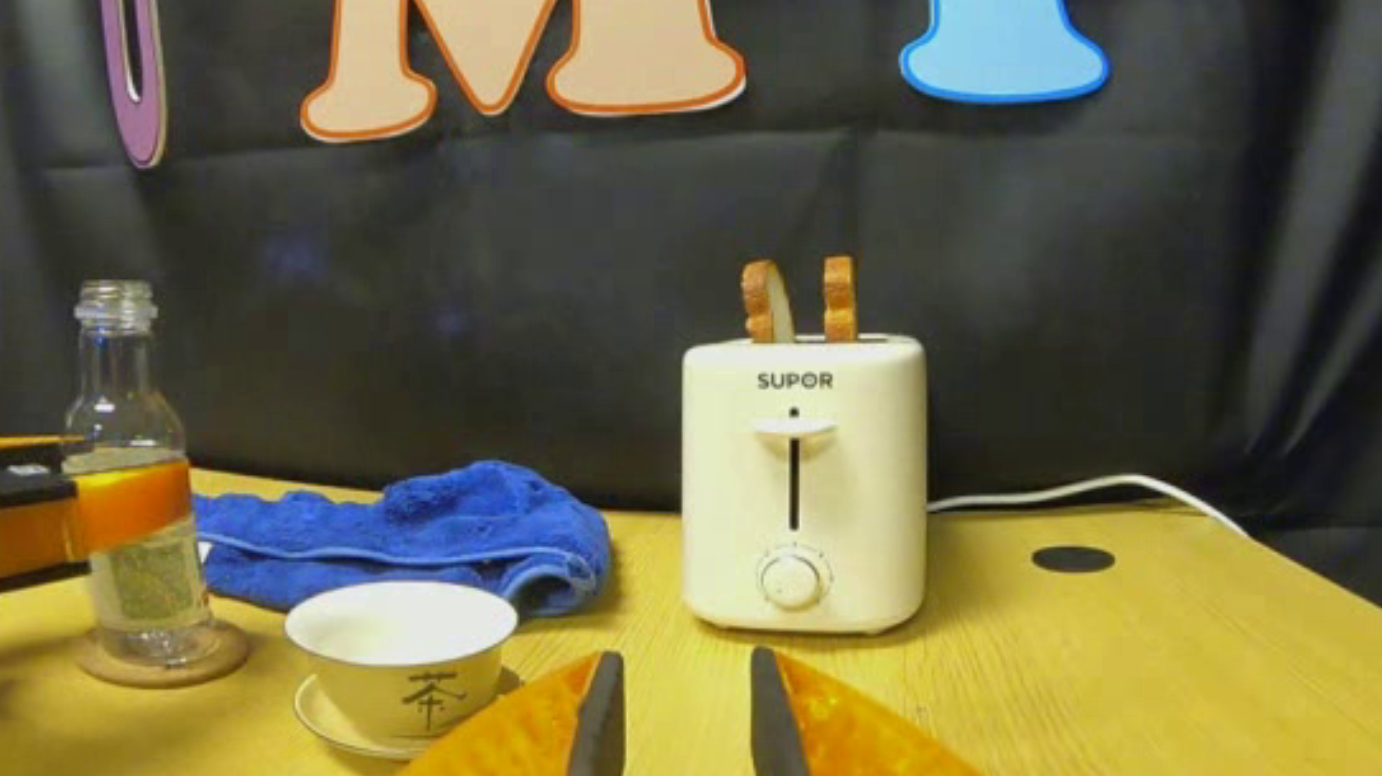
Operator: If this photo were placed immediately to the right of another photo, would the coaster at (x=225, y=655) be closer to the join than to this photo's outer edge?
[1] yes [2] no
Robot: 1
Operator: In an upside-down mirrored copy of this picture, flipped only top to bottom, which half holds the part of the coaster at (x=225, y=655): left or right?
[1] left [2] right
Robot: 1
